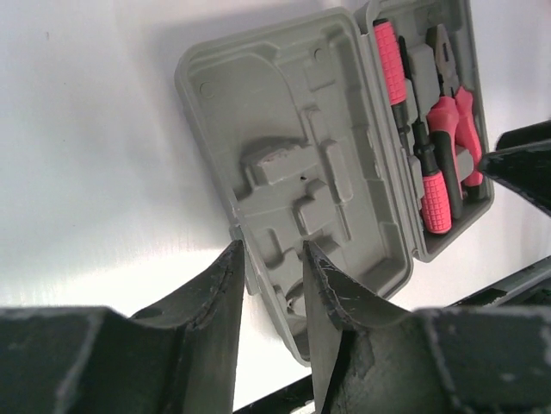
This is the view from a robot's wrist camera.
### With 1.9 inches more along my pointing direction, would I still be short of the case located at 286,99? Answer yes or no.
yes

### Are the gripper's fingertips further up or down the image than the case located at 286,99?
In the image, the gripper's fingertips appear further down.

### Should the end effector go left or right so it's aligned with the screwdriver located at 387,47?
With respect to the fingers, the screwdriver located at 387,47 is located on the right.

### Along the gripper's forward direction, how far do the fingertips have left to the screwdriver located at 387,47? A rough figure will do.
The gripper's remaining advance to be level with the screwdriver located at 387,47 is 14 centimeters.

